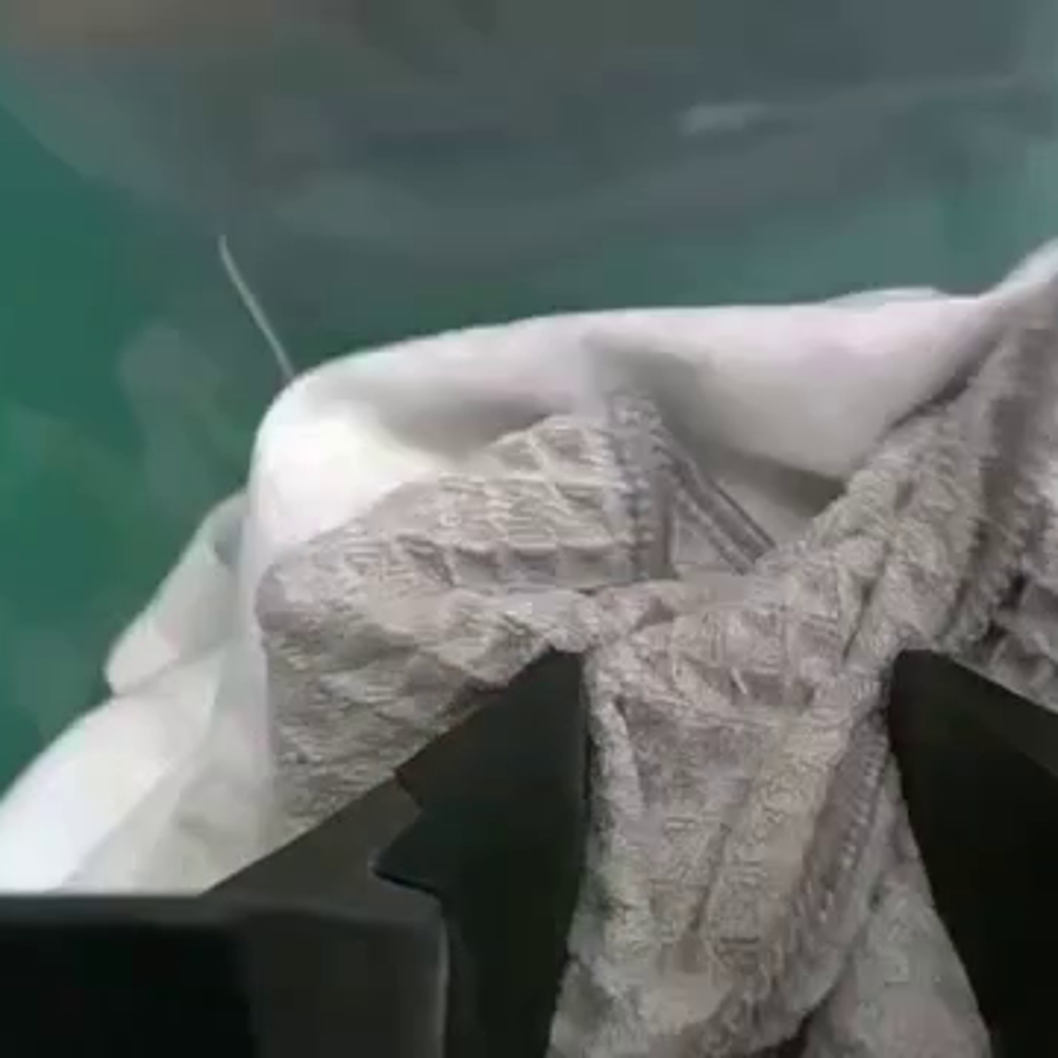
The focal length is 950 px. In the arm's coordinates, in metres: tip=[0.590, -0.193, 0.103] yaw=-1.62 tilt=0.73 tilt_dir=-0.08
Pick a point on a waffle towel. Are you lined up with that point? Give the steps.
Waffle towel: pixel (721, 692)
Going straight down, the gripper lands at: (756, 694)
Offset right in the image: about -0.004 m
Offset up in the image: about 0.000 m
Image right, in the arm's axes = (cos(yaw), sin(yaw)) = (cos(-1.62), sin(-1.62)) = (-0.049, -0.999)
Image up, in the arm's axes = (-sin(yaw), cos(yaw)) = (0.999, -0.049)
Move = offset right * image right + offset up * image up = -0.004 * (-0.049, -0.999) + 0.000 * (0.999, -0.049) = (0.000, 0.004) m
Target = tip + move = (0.590, -0.193) + (0.000, 0.004) = (0.590, -0.189) m
Length of the move = sqrt(0.000^2 + 0.004^2) = 0.004 m
Lined up (within 0.02 m)? 0.004 < 0.02, so yes
